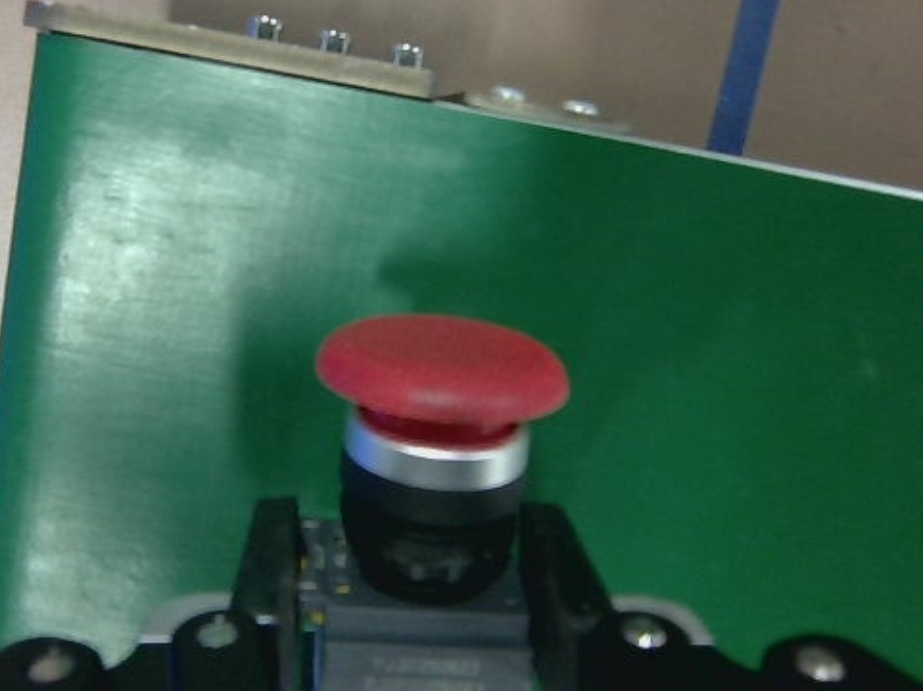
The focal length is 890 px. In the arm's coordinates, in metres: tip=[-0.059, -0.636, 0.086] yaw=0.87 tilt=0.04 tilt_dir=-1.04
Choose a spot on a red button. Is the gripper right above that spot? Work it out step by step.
Red button: at (442, 367)
Where the gripper would land: (421, 552)
Gap right in the image ≈ 0.003 m
Gap up in the image ≈ 0.037 m
Image right, in the arm's axes = (cos(yaw), sin(yaw)) = (cos(0.87), sin(0.87)) = (0.645, 0.764)
Image up, in the arm's axes = (-sin(yaw), cos(yaw)) = (-0.764, 0.645)
Move = gap right * image right + gap up * image up = 0.003 * (0.645, 0.764) + 0.037 * (-0.764, 0.645) = (-0.026, 0.026) m
Target = tip + move = (-0.059, -0.636) + (-0.026, 0.026) = (-0.085, -0.610) m
Length of the move = sqrt((-0.026)^2 + 0.026^2) = 0.037 m
Lined up (within 0.02 m)? 0.037 >= 0.02, so no
